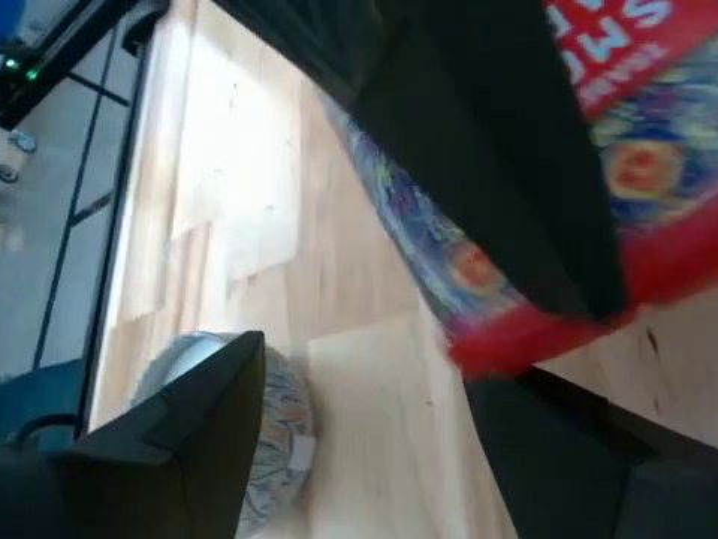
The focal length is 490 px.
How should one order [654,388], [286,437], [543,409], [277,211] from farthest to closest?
[277,211]
[286,437]
[654,388]
[543,409]

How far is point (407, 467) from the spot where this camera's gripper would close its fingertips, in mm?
46

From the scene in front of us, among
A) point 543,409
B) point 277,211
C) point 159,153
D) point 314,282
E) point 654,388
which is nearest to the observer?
point 543,409

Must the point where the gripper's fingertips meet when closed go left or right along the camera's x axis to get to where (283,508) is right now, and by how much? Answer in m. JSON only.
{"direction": "left", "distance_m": 0.027}

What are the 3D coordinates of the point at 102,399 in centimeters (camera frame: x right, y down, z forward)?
(-12.6, 6.4, 22.8)

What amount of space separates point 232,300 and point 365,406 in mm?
82

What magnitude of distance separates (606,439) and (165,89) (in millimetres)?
338

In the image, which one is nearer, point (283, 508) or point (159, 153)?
point (283, 508)

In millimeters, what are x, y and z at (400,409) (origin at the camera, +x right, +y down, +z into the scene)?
(12, 41, 143)

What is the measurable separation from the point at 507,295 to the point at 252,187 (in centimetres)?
17.6

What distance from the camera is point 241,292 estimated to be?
0.201m

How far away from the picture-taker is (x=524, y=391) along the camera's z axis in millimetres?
83

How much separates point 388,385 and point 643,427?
0.086m

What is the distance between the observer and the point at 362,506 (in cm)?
13.8

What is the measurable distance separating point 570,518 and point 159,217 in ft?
0.812

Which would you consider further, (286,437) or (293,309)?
(293,309)

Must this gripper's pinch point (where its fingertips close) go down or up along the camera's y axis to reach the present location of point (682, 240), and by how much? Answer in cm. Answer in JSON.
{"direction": "up", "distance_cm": 2.2}

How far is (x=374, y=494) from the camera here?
138 millimetres

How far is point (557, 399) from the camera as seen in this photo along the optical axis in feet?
0.255

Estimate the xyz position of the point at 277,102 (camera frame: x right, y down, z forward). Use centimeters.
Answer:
(-4.1, -8.3, 23.9)

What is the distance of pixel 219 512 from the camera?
2.80 inches

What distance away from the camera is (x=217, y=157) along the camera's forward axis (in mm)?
251

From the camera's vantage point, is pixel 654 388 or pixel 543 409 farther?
pixel 654 388

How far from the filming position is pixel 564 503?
0.240ft

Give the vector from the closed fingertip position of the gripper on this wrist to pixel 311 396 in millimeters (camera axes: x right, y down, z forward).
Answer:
(-19, 24, 53)

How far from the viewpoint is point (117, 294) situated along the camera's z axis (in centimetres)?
25.7

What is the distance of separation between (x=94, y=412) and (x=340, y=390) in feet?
0.479
